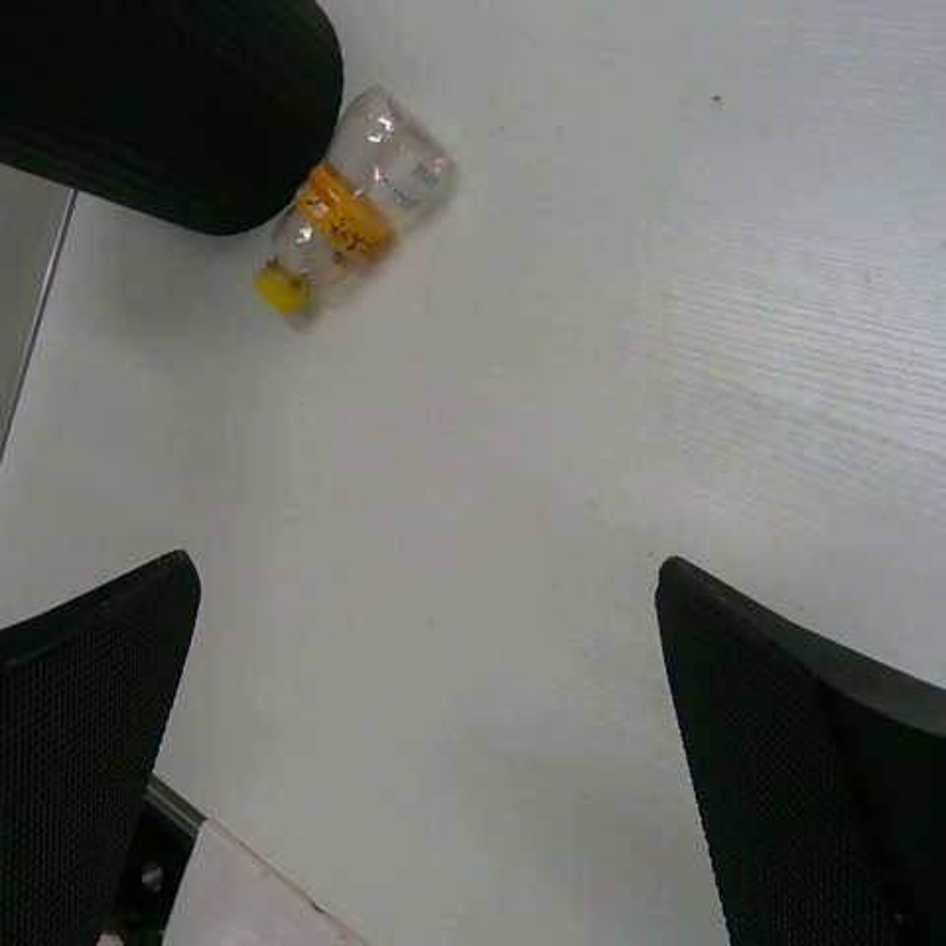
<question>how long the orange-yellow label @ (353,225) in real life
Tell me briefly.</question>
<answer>Roughly 5.5 cm.</answer>
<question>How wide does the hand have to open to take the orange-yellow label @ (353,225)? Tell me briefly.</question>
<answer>Looks like 2.9 cm.</answer>
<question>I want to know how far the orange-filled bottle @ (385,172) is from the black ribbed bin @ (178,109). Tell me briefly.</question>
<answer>roughly 11.9 cm</answer>
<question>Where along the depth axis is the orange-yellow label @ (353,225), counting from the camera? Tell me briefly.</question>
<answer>I'd say 45.6 cm.</answer>
